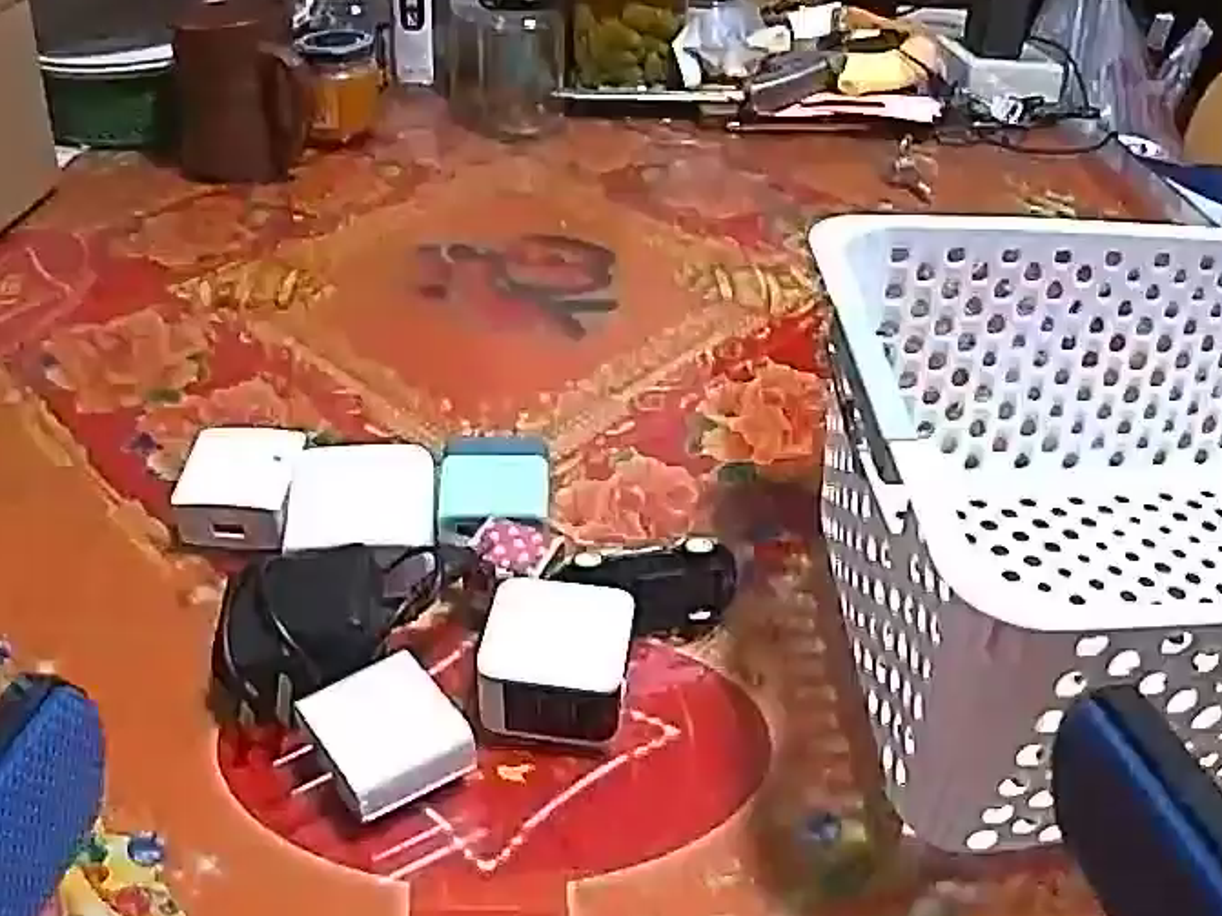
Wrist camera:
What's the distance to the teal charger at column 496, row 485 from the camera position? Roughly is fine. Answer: 42 cm
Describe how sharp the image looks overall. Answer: The image is somewhat soft and smeared, with little fine detail.
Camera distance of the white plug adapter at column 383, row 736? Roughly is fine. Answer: 32 cm
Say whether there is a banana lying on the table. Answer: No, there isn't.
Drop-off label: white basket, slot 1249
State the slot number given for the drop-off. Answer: Slot 1249
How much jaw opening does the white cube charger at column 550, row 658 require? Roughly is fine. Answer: 5 cm
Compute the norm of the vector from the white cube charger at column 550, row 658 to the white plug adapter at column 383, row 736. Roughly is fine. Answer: 6 cm
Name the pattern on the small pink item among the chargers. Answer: White polka dots
